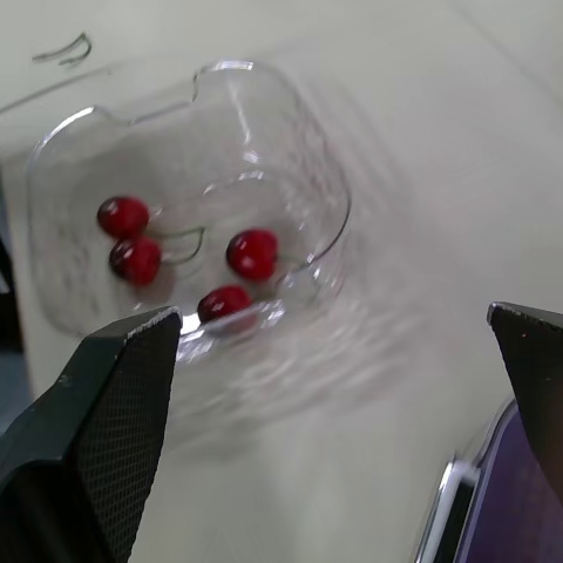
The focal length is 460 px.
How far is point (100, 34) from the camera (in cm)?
42.1
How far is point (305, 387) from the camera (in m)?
0.25
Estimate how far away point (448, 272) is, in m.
0.27
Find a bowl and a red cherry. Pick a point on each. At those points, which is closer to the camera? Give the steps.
Bowl: at (223, 158), depth ≈ 32.6 cm
Red cherry: at (122, 216), depth ≈ 28.8 cm
Comparison: 28.8 < 32.6
Closer: red cherry
